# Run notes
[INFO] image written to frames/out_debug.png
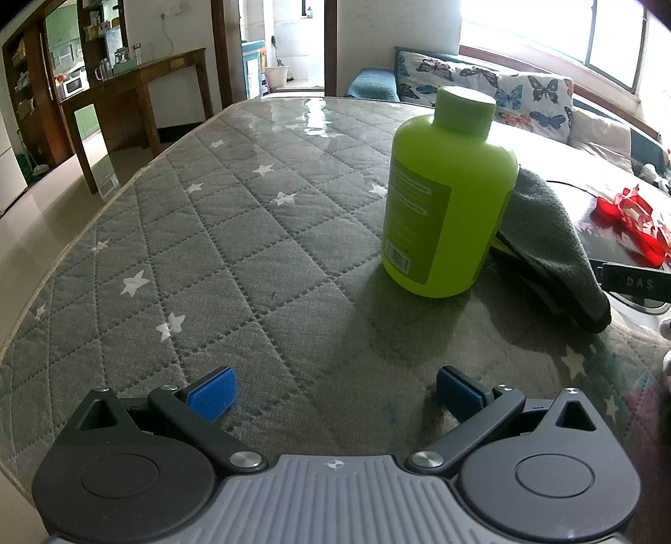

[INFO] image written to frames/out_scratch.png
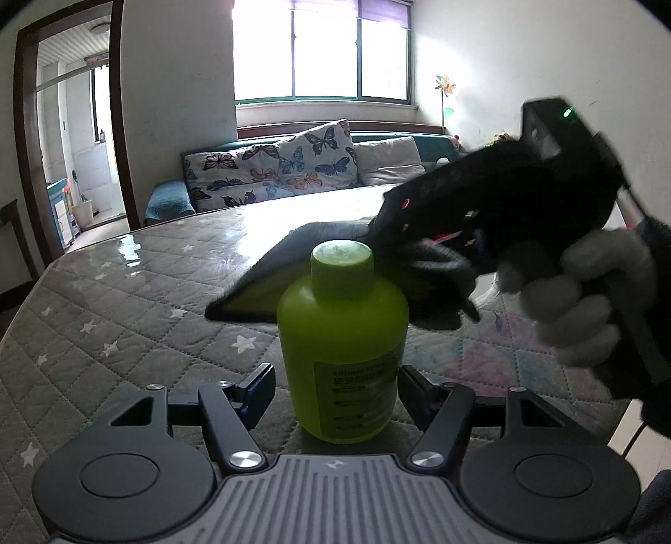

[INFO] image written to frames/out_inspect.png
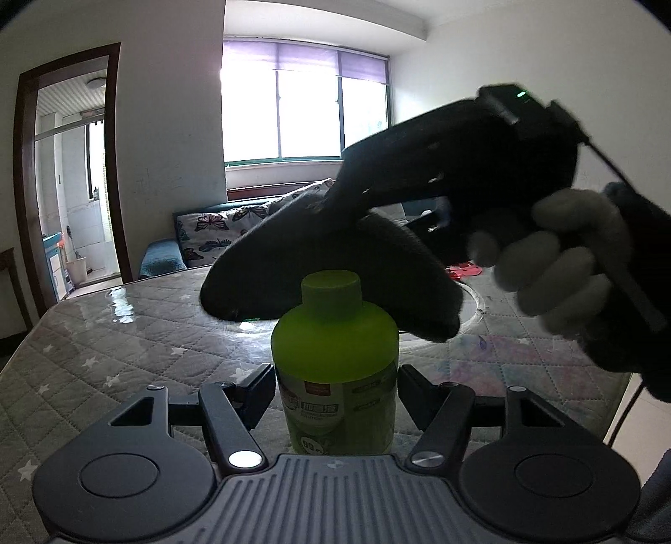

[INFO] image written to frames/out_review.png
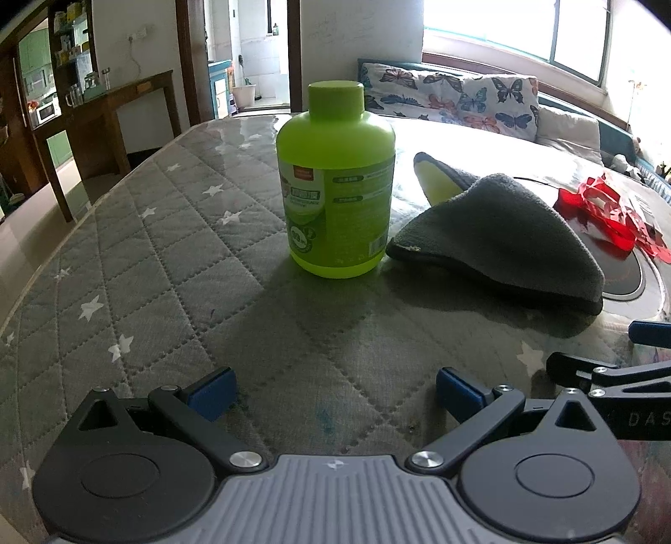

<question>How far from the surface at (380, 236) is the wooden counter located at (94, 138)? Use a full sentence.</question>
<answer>A string stretched from the wooden counter located at (94, 138) to the surface at (380, 236) would measure 278.2 centimeters.</answer>
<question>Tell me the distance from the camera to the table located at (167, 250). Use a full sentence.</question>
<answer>The camera is separated from the table located at (167, 250) by 22.7 centimeters.</answer>
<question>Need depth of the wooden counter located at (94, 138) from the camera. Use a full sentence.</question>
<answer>The distance between the lens and the wooden counter located at (94, 138) is 169.0 centimeters.</answer>
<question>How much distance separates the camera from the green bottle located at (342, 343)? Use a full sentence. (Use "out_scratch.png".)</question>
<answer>Measured from the camera, the green bottle located at (342, 343) is 11.4 centimeters away.</answer>
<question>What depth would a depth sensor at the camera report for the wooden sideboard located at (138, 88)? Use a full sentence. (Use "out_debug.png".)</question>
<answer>The wooden sideboard located at (138, 88) sits 113.3 centimeters from the camera.</answer>
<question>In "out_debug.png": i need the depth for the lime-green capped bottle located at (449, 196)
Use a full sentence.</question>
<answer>The camera sees the lime-green capped bottle located at (449, 196) at a depth of 12.5 centimeters.</answer>
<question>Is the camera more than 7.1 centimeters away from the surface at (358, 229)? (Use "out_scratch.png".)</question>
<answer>yes</answer>
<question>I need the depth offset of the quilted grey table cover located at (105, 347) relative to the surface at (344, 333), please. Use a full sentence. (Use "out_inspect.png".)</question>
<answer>Relative to the surface at (344, 333), the quilted grey table cover located at (105, 347) is further back by 19.7 centimeters.</answer>
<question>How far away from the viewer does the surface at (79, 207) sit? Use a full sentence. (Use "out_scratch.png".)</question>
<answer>In camera coordinates, the surface at (79, 207) has a depth of 259.3 centimeters.</answer>
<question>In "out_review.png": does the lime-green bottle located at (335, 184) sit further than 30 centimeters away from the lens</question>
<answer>no</answer>
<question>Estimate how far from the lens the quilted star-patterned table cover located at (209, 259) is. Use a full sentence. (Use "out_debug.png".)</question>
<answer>The picture puts the quilted star-patterned table cover located at (209, 259) at a depth of 21.1 centimeters.</answer>
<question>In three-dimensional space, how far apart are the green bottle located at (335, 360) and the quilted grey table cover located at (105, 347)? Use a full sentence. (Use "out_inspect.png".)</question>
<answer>Measured point to point, the green bottle located at (335, 360) and the quilted grey table cover located at (105, 347) are 36.0 centimeters apart.</answer>
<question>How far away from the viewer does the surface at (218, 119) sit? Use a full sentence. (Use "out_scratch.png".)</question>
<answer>The picture puts the surface at (218, 119) at a depth of 166.3 centimeters.</answer>
